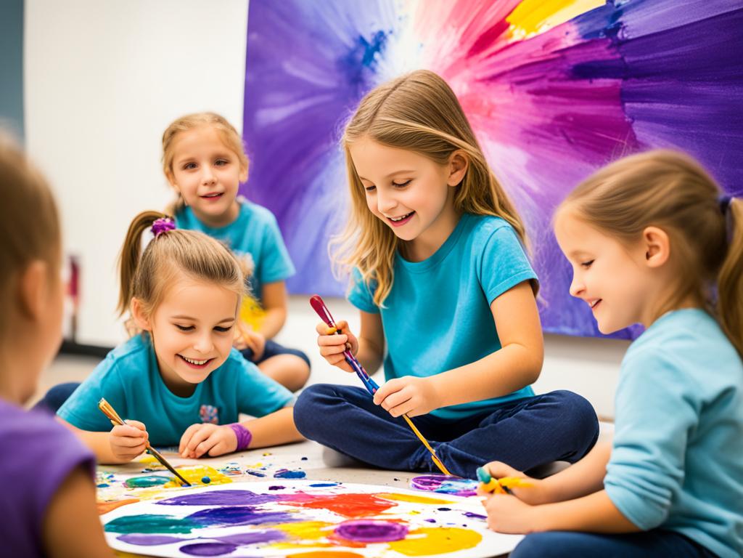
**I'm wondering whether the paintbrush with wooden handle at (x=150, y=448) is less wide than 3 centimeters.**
Yes.

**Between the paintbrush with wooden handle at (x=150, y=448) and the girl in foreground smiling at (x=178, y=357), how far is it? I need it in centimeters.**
20.7 centimeters.

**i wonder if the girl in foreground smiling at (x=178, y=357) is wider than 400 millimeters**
No.

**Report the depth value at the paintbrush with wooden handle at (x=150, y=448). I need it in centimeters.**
191.4 centimeters.

